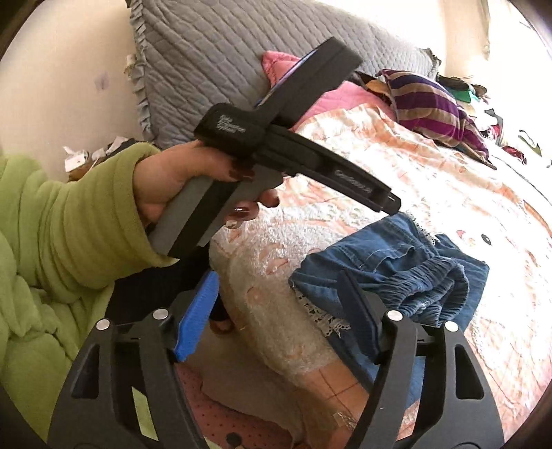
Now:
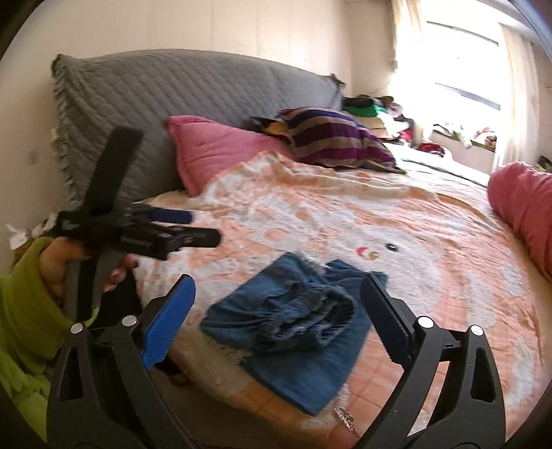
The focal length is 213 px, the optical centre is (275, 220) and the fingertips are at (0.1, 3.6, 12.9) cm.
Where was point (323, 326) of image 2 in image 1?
[439, 308]
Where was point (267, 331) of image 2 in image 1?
[391, 302]
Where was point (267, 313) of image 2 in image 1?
[385, 278]
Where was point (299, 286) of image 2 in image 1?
[416, 253]
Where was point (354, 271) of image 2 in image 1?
[460, 252]
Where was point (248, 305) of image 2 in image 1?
[362, 263]
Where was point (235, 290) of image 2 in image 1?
[338, 241]
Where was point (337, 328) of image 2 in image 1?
[449, 314]
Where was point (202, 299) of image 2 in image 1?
[293, 244]
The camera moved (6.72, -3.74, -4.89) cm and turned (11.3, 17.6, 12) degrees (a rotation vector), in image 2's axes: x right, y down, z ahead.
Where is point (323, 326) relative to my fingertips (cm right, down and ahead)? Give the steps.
Same point in image 1: (439, 308)
Lens distortion: too large to triangulate
Estimated depth ≈ 21.6 cm
Right of the camera ≈ 5.4 cm
Down from the camera ≈ 12.0 cm
From the fingertips = (right, down, depth) - fingertips = (5.4, 12.0, 21.6) - (0.1, 3.6, 12.9) = (5.3, 8.4, 8.7) cm
Between the fingers? no
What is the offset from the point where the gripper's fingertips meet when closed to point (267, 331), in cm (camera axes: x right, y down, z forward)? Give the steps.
Same point in image 1: (391, 302)
Lens distortion: too large to triangulate
Estimated depth ≈ 20.1 cm
Right of the camera ≈ -0.8 cm
Down from the camera ≈ 11.6 cm
From the fingertips = (right, down, depth) - fingertips = (-0.8, 11.6, 20.1) - (0.1, 3.6, 12.9) = (-0.9, 8.0, 7.2) cm
Between the fingers? no
